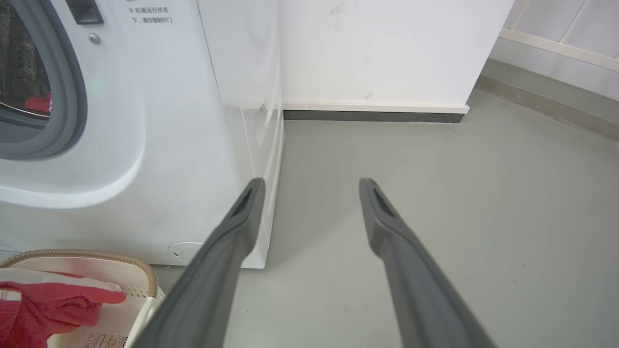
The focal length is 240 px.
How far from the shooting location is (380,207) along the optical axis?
94 mm

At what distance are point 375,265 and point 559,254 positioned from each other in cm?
45.3

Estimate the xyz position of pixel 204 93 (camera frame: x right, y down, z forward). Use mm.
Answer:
(-92, -70, 213)

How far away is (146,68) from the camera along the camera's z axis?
7.74 inches

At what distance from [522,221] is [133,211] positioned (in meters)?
0.862

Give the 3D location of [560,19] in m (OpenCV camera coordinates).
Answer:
(1.112, -0.665, 0.974)

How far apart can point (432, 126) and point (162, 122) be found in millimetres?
916

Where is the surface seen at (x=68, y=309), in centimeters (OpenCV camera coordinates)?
(-40.1, 23.4, 37.7)

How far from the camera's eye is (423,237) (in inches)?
22.73

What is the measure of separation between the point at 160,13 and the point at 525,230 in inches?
32.57

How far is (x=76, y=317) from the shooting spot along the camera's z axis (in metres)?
0.382

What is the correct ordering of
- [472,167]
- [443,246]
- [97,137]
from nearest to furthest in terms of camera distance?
[97,137]
[443,246]
[472,167]

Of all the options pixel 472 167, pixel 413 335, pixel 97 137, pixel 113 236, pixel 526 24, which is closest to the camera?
pixel 413 335

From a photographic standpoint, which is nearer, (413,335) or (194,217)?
(413,335)

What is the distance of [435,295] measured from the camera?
0.200ft

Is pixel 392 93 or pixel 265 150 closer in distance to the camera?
pixel 265 150

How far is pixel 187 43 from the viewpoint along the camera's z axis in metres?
0.184

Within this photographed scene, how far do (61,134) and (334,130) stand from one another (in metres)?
0.735

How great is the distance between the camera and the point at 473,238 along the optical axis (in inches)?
22.62

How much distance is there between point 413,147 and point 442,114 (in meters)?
0.209

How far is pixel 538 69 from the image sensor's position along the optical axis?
1149mm

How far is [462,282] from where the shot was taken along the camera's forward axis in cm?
49.9

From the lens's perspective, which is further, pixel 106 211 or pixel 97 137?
pixel 106 211
